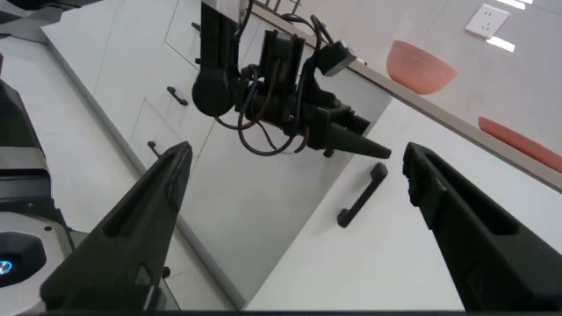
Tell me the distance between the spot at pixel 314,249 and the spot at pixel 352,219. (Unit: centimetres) 13.8 centimetres.
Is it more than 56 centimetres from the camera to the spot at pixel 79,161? Yes.
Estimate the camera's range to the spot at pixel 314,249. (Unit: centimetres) 67.4 centimetres.
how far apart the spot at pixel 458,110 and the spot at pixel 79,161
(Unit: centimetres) 141.0 centimetres.
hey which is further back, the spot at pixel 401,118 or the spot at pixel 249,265 The spot at pixel 249,265.
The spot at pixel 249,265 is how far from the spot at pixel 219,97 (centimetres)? 56.9 centimetres.
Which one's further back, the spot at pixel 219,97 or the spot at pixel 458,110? The spot at pixel 458,110.
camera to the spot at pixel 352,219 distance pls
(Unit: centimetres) 59.4 centimetres.
